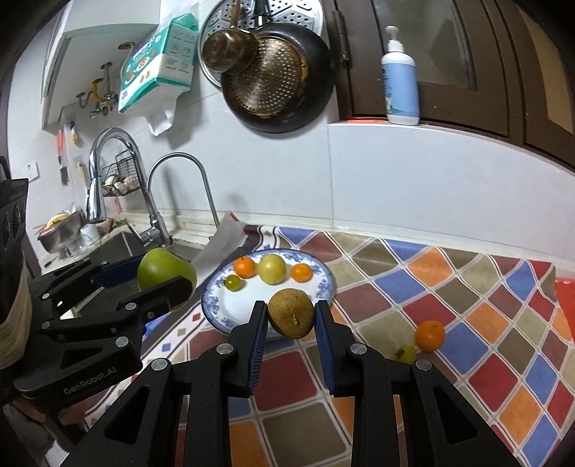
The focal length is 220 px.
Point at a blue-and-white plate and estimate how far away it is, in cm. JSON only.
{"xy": [226, 308], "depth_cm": 33.3}
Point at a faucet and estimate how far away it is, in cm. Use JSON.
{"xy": [164, 237], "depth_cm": 59.3}
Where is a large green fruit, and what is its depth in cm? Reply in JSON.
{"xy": [160, 265], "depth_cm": 14.0}
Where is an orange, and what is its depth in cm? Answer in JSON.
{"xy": [430, 334], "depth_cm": 21.4}
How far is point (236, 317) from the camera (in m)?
0.318
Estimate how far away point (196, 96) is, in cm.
40.5
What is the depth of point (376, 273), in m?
0.370
